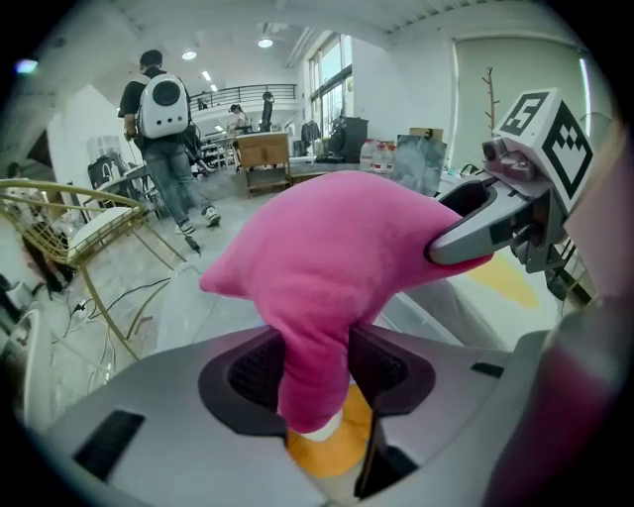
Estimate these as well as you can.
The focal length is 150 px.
In this photo, does the spot at [277, 185] lie less than 100 centimetres from the point the shot was taken from? Yes or no?
No
distance from camera to the spot at [238, 185] in centimetres? Leave out the unit.
205
Range to the spot at [433, 182] in centimetres? Leave out the unit.
179
Give me the range from the camera to the spot at [346, 119]. [centimetres] Leave out the unit.
234
Answer this for the image: the spot at [419, 138] closer to the camera than the spot at [403, 133]? Yes or no?
Yes
How far from the camera would you say the spot at [438, 132] is in centimetres? Leave out the unit.
154
Using depth, how far is the spot at [438, 132] from the spot at [238, 185] in centimetres? Leave out the unit.
315
